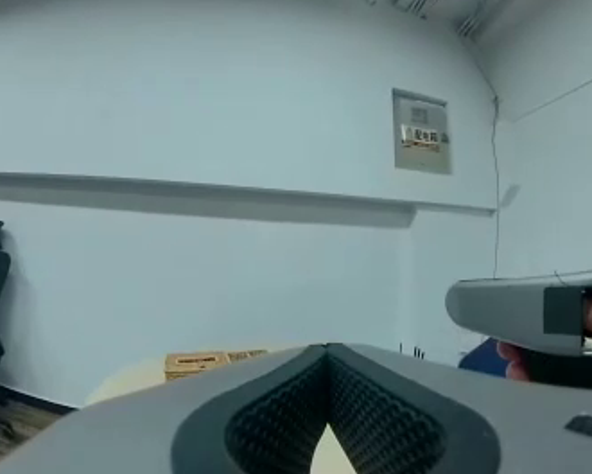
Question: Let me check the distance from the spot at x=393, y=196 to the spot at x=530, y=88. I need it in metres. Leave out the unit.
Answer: 1.33

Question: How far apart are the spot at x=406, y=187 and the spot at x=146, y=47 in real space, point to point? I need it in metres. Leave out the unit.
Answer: 1.84

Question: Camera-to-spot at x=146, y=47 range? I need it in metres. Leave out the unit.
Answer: 1.33

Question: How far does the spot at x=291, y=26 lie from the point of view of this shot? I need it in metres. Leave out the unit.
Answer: 1.47

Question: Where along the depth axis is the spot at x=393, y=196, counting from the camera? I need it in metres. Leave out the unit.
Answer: 1.54

